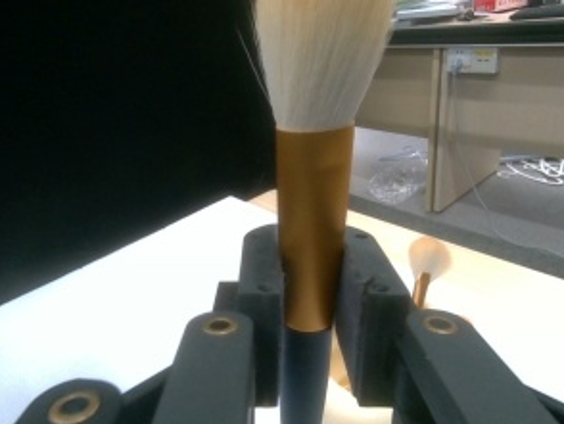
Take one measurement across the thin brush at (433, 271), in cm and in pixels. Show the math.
Physical size: about 2.1 cm
Opposite edges: (411, 271), (446, 271)
Apparent size = 446 - 411 = 35 px
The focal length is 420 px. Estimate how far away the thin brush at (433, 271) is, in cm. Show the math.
Depth = focal length * physical size / apparent size = 420 * 2.1 / 35 = 25.2 cm
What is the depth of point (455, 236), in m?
1.664
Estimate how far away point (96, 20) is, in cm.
95.3
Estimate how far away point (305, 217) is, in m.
0.083
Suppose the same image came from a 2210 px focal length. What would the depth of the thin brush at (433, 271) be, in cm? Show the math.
Depth = focal length * physical size / apparent size = 2210 * 2.1 / 35 = 132.6 cm
